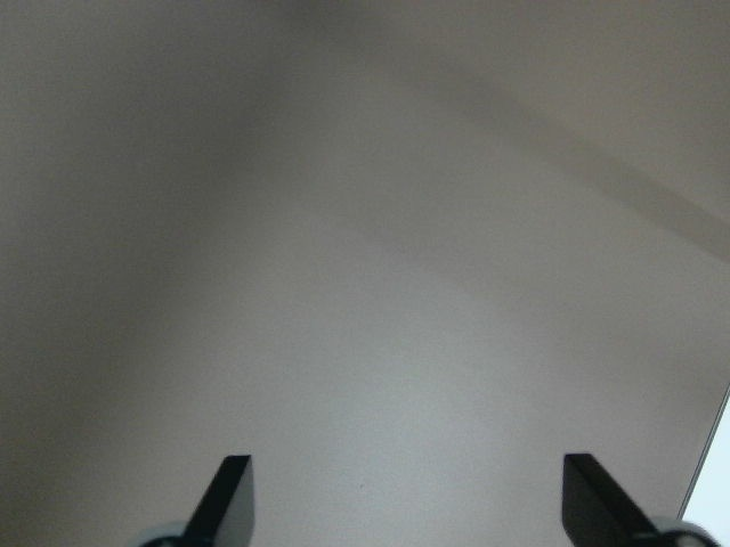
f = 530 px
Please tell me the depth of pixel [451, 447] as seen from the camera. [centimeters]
approximately 48 centimeters
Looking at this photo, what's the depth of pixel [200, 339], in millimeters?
approximately 442 millimeters
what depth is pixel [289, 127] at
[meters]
approximately 0.46 meters
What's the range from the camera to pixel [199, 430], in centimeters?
approximately 44 centimeters
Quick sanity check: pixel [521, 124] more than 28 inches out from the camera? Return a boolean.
false
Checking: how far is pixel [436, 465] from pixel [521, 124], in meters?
approximately 0.33 meters
